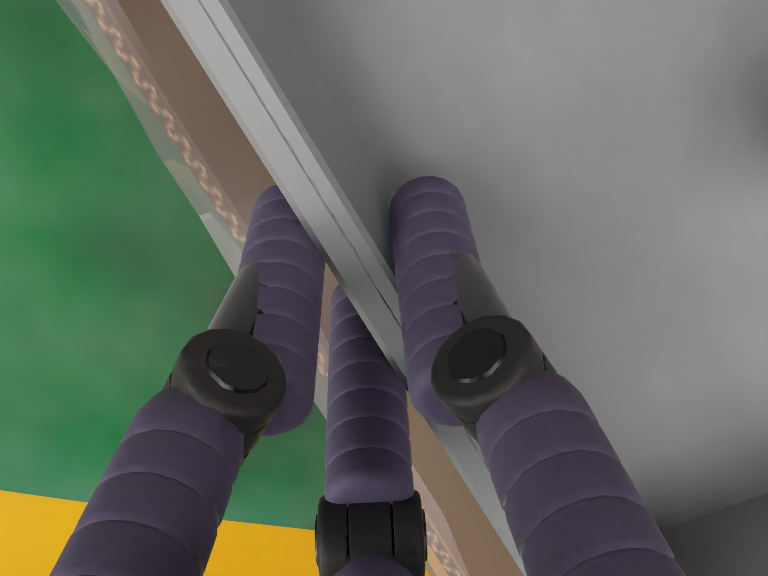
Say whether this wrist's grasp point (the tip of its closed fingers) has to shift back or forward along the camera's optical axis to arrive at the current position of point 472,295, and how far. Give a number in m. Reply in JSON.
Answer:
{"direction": "back", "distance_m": 0.028}

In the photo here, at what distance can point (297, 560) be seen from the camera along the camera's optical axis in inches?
22.26

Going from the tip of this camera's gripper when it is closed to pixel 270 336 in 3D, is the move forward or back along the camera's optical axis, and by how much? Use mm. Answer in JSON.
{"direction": "back", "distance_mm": 32}

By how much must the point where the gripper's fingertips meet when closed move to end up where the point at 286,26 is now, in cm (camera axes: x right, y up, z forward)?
(-1.3, 4.5, 0.0)

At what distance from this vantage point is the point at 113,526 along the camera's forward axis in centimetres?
7.0

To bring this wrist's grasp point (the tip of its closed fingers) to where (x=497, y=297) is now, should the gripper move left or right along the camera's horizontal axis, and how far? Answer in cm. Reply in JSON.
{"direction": "right", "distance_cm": 2.0}

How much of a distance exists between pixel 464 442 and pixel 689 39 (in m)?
0.08

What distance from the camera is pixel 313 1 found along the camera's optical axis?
13.6 cm

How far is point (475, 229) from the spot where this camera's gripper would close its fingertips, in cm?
3.1

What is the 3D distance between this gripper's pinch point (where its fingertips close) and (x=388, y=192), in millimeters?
21

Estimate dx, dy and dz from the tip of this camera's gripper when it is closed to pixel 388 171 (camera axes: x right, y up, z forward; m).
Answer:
(0.005, 0.022, 0.016)

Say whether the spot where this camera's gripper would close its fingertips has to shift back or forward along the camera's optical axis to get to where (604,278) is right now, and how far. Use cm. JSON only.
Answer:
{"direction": "forward", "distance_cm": 1.9}

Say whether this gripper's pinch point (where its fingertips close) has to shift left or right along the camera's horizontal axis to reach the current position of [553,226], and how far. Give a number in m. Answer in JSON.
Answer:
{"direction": "right", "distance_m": 0.038}

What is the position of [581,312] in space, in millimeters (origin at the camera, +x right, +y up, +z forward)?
(41, -5, 152)

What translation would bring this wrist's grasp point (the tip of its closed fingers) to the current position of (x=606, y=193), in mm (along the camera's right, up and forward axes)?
(48, 17, 13)

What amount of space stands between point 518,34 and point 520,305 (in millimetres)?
54

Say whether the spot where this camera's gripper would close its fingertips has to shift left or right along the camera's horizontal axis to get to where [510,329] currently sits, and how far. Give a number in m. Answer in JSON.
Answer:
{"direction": "right", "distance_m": 0.019}

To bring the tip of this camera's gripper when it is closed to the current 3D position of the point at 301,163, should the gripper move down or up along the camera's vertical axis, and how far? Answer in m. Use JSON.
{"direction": "up", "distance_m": 0.017}

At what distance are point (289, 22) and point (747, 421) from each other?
12.5 centimetres

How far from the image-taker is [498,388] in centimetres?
8.4
